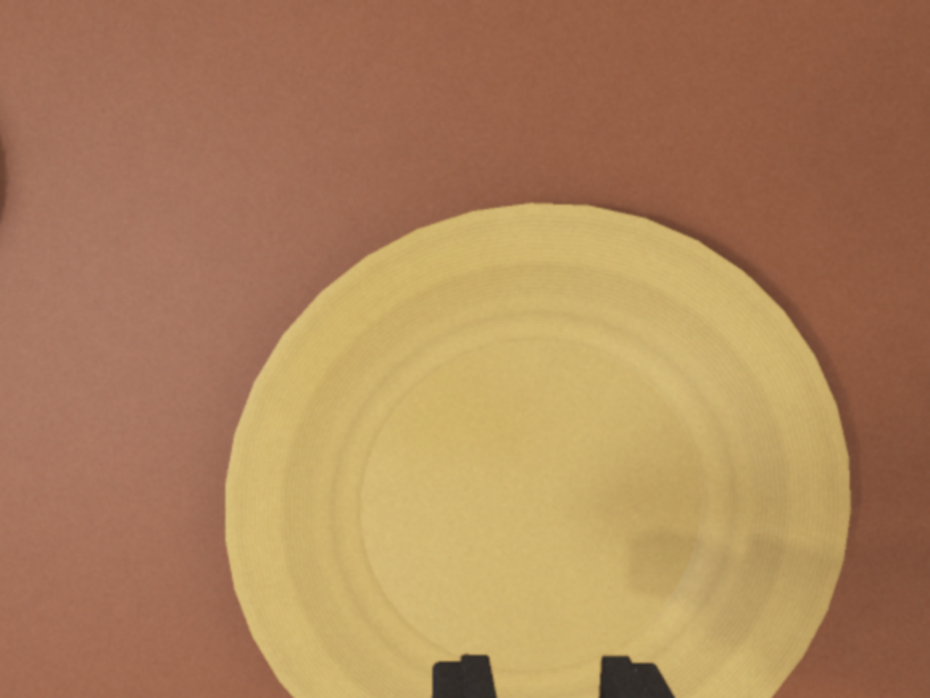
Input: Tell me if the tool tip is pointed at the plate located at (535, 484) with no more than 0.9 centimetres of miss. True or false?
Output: false
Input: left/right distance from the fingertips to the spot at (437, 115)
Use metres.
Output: left 0.021 metres
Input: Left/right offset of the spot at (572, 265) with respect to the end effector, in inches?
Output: right 1.0 inches
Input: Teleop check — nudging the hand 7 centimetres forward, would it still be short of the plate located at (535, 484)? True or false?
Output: true
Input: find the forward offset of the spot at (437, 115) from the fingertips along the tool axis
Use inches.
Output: approximately 4.8 inches
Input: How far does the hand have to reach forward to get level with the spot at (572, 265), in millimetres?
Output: approximately 106 millimetres
